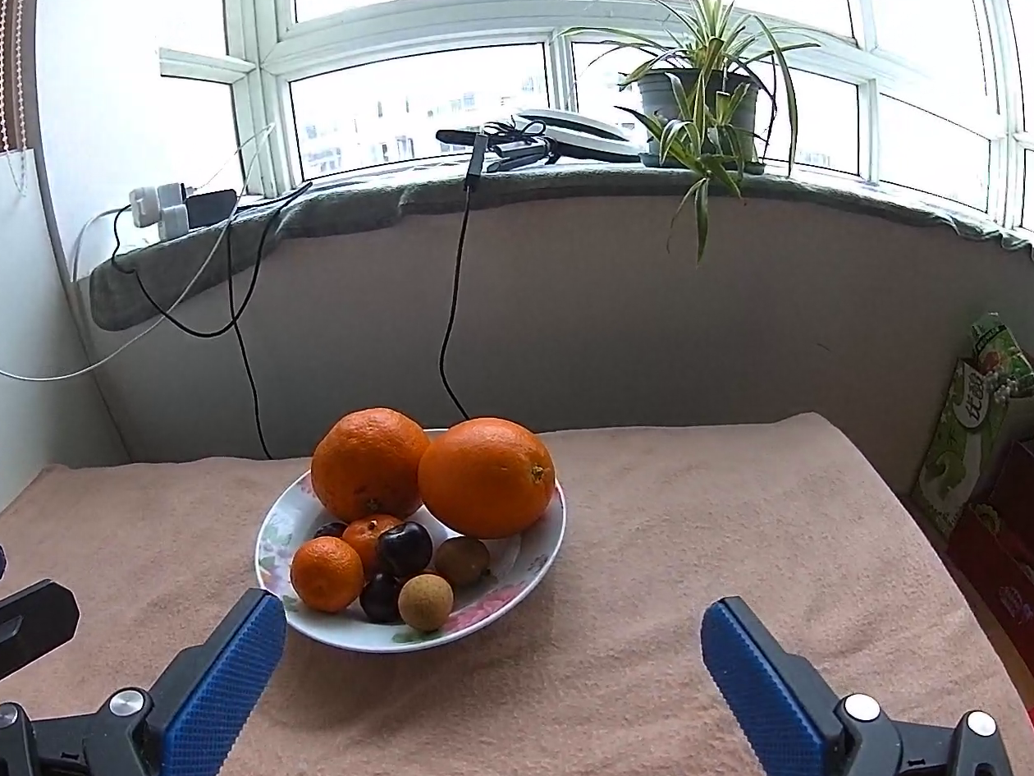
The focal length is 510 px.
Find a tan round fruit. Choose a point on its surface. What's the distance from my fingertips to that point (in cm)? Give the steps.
Where the fingertips would meet: at (493, 593), depth ≈ 12.9 cm
Tan round fruit: at (425, 603), depth ≈ 21.2 cm
Ahead = object depth - fingertip depth = 21.2 - 12.9 = 8.3 cm
Right of the fingertips ≈ -2.9 cm
Down from the fingertips ≈ 2.9 cm
Straight-line distance = √(ahead² + right² + down²) = √(8.3² + (-2.9)² + 2.9²) = 9.3 cm
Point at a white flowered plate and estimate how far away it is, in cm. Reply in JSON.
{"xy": [520, 559], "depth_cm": 26.0}
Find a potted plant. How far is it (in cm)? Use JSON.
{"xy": [693, 137], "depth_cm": 30.4}
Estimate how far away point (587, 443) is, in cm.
37.7
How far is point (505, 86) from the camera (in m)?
0.982
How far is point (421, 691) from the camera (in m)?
0.219
